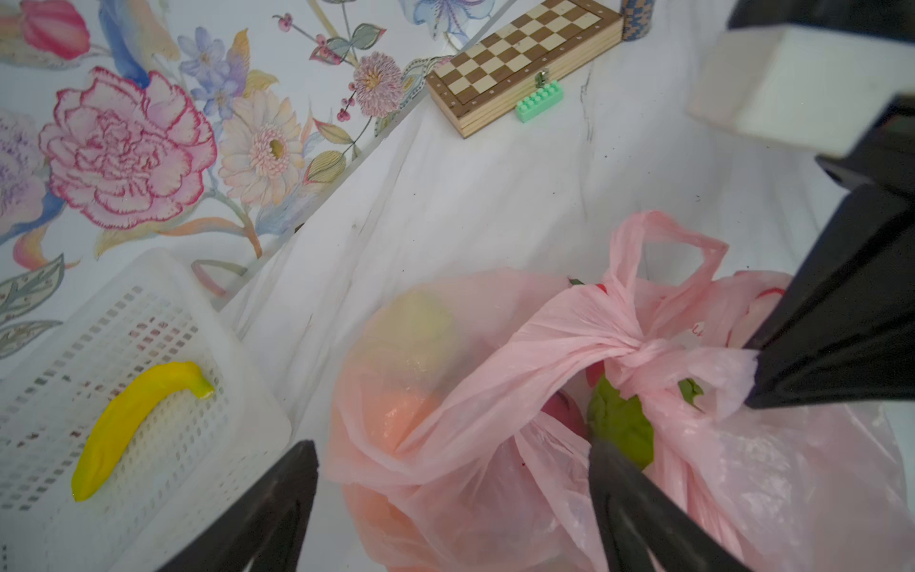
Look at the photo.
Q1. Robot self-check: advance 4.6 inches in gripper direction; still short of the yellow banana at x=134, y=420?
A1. Yes

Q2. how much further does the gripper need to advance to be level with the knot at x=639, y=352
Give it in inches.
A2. 1.8 inches

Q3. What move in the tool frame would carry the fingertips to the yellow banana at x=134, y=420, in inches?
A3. Left: 13.7 inches / down: 7.9 inches / forward: 7.3 inches

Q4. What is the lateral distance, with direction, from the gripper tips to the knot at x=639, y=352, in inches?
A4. Right: 3.1 inches

